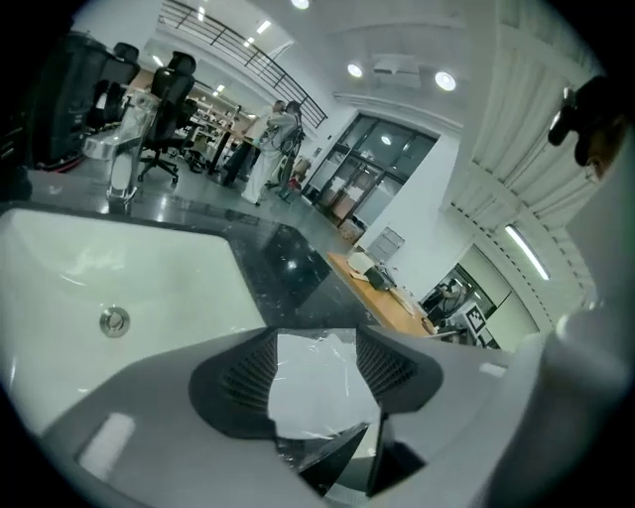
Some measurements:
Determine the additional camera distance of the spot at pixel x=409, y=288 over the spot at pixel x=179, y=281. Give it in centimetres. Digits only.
322.1
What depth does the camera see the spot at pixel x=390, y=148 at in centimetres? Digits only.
407.1
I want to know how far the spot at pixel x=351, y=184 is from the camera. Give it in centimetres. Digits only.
474.6
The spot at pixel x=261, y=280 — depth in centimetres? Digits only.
24.1
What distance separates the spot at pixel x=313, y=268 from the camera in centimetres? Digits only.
38.8
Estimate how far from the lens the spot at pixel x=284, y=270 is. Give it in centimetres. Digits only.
30.4
